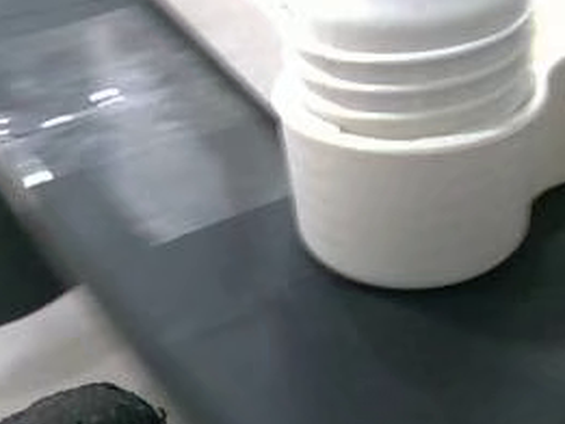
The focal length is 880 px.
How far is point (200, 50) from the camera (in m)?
0.278
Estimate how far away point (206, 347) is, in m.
0.174
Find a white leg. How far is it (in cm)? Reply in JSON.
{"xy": [408, 98], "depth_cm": 15.2}
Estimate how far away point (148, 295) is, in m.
0.188
